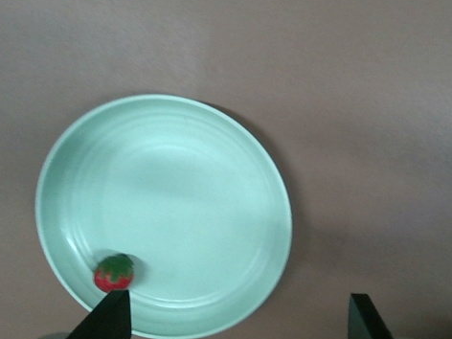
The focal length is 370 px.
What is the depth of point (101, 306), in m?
0.132
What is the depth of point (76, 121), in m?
0.298
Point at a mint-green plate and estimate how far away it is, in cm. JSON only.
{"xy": [240, 179], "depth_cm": 29.5}
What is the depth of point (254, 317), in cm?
33.0
